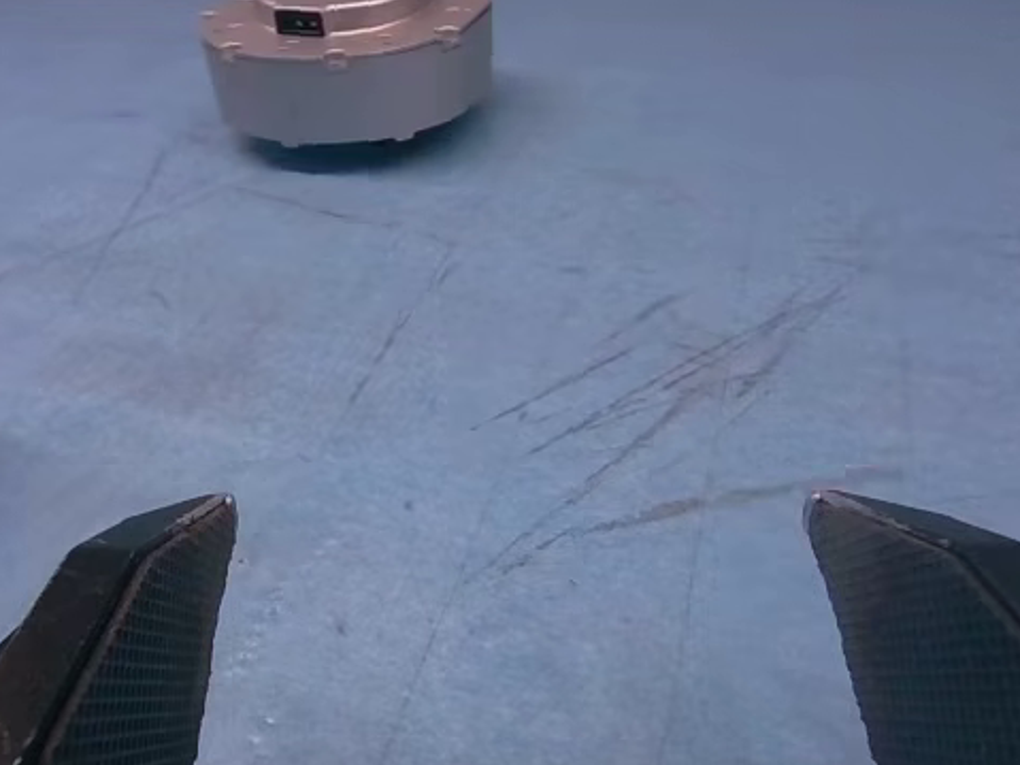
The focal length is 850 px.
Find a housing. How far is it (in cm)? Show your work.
Pixel: (346, 79)
Edges: (208, 56), (491, 44)
Size in the image = sqrt((491 - 208)^2 + (56 - 44)^2) = 283 px
Actual size ≈ 9.1 cm
Depth = focal length * actual size / size in the image = 850 * 9.1 / 283 = 27.3 cm
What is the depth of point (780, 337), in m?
0.193
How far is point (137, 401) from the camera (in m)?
0.191
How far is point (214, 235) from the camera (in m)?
0.244
